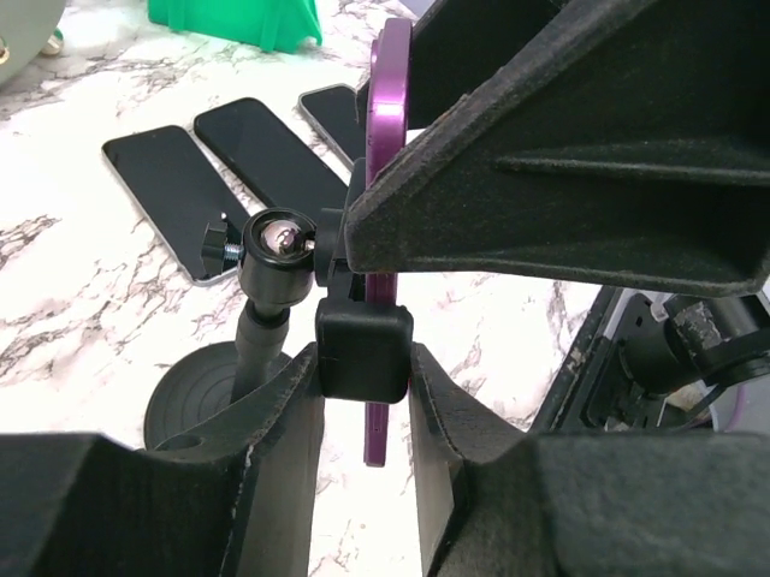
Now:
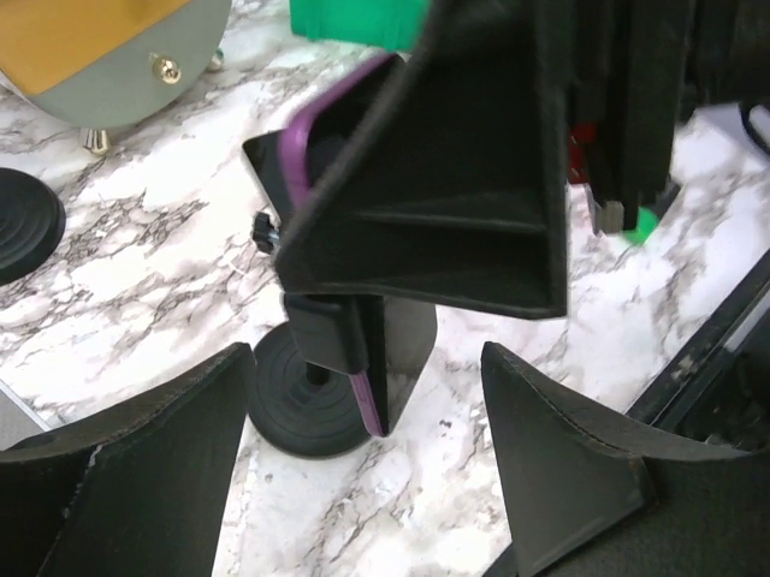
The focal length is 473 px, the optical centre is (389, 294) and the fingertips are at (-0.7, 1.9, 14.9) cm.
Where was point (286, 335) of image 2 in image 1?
[196, 372]
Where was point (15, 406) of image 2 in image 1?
out of view
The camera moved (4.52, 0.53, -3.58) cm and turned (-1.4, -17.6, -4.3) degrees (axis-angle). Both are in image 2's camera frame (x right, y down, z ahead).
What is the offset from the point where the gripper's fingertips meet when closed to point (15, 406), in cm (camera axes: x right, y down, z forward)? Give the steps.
Match in image 1: out of view, so can't triangulate
Depth ≈ 23.7 cm
Right of the camera ≈ -19.0 cm
Down from the camera ≈ 5.7 cm
From the fingertips = (right, down, depth) − fingertips = (-19.0, 5.7, 23.7) − (-0.7, 1.9, 14.9) = (-18.3, 3.8, 8.8) cm
Between the fingers? no
